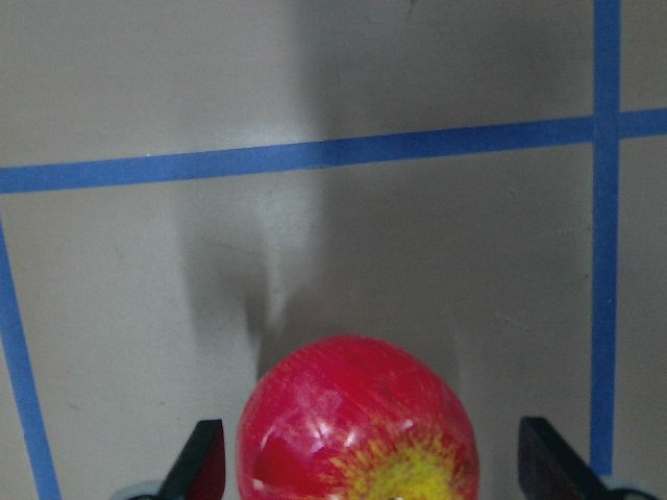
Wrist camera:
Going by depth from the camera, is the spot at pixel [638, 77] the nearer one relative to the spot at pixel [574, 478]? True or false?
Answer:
false
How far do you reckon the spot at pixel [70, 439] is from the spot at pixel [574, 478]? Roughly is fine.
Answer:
0.19 meters
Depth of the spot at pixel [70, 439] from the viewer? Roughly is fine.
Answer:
0.20 meters
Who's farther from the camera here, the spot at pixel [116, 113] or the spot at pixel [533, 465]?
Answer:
the spot at pixel [116, 113]
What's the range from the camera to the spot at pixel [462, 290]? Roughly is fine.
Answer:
0.19 meters
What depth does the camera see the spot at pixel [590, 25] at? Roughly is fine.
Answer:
0.17 meters
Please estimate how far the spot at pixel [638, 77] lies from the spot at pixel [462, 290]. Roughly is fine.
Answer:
0.10 meters
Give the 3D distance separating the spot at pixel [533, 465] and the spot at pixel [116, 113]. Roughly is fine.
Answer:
0.18 meters
